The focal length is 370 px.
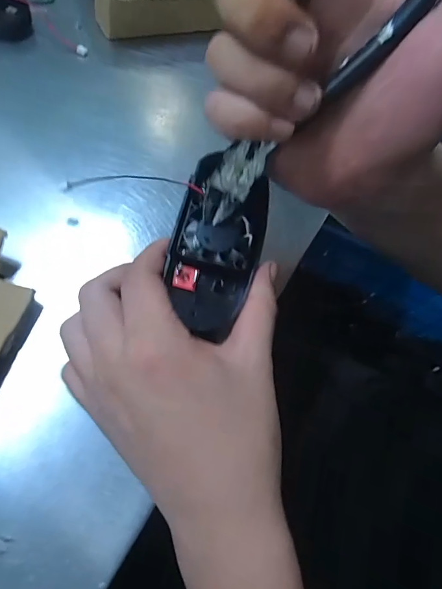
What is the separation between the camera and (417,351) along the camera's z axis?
1.055 meters

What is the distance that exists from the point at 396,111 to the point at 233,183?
0.075 meters

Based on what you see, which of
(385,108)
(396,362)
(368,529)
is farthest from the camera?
(396,362)

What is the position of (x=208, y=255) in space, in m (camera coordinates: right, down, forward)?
(-0.010, -0.021, 0.205)

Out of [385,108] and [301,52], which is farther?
[385,108]

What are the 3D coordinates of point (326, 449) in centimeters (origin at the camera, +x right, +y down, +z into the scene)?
(10.5, 16.7, 41.7)

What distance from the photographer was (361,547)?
0.346 metres

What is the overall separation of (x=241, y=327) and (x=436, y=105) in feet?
0.409

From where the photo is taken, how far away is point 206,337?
0.198 metres

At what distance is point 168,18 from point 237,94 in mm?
275

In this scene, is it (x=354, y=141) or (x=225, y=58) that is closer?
(x=225, y=58)

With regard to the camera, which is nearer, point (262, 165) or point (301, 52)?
point (301, 52)

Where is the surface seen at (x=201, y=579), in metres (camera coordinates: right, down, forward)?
(-0.011, 0.128, 0.164)

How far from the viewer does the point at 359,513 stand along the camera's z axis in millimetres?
371

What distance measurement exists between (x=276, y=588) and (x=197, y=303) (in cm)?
13.1

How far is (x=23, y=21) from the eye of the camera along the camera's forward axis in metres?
0.340

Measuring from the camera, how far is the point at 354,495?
15.14 inches

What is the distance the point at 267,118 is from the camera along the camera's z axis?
162 millimetres

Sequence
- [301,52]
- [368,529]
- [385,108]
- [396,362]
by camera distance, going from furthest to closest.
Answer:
[396,362], [368,529], [385,108], [301,52]

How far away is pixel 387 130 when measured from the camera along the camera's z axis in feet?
0.590

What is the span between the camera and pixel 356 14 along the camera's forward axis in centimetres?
17.1
